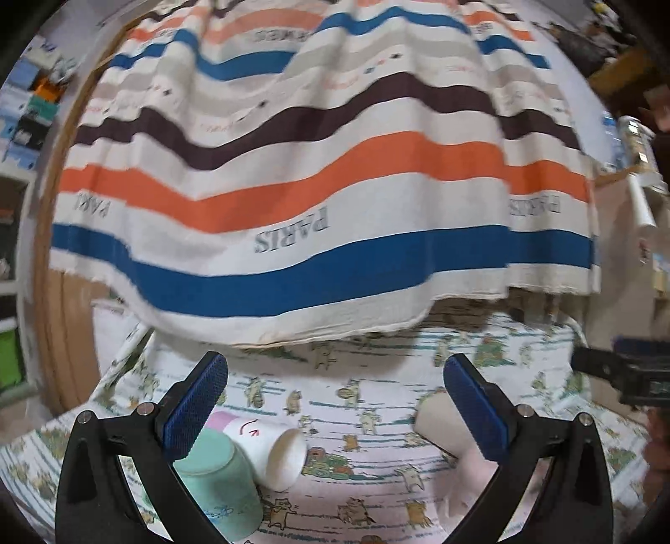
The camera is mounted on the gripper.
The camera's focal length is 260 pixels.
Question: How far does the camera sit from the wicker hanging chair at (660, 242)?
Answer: not in frame

